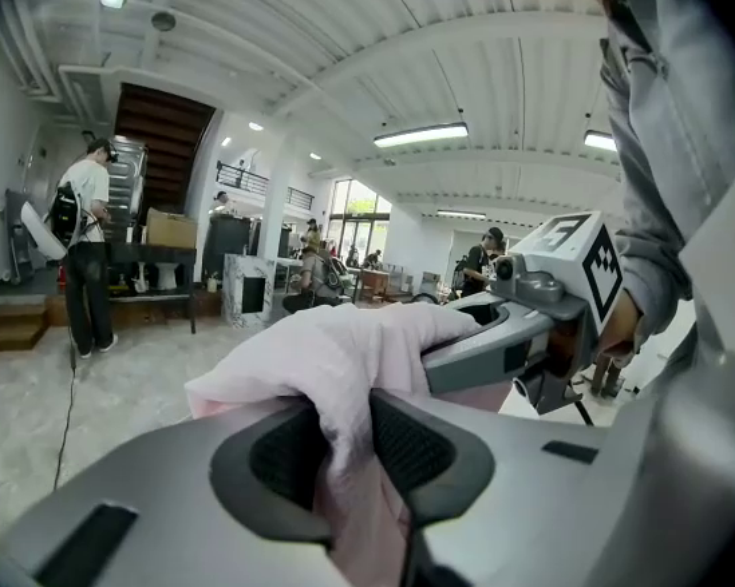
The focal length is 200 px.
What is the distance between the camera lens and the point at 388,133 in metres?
2.534

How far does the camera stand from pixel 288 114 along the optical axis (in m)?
2.179

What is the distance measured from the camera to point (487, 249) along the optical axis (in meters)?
2.110

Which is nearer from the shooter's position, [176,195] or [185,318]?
[185,318]

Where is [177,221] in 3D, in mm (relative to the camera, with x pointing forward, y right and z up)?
(1578, -2031, 798)

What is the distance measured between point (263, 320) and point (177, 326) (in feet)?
3.225

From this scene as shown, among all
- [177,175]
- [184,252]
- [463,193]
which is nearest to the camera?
[184,252]

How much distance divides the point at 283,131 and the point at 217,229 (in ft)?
5.414

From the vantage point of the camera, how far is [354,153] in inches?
130.10

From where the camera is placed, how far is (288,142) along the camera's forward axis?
236.7 cm

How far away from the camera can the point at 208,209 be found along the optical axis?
202.9 centimetres

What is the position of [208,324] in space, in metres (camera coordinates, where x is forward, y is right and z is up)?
(1.866, -1.780, -0.350)

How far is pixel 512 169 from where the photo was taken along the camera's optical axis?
2657mm

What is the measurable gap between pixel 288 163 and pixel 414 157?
2023 millimetres

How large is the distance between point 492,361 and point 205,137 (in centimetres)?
385.3

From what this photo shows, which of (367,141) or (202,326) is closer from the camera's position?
(202,326)

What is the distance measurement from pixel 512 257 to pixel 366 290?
4963 millimetres

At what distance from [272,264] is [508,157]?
11.401 ft

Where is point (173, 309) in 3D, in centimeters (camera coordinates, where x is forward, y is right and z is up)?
(170.0, -218.0, -18.3)

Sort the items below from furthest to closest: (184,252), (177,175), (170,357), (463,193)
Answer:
(463,193)
(177,175)
(184,252)
(170,357)

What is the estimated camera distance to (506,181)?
3.097m

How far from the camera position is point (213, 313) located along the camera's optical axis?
6.947 ft

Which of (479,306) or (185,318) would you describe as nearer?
(479,306)
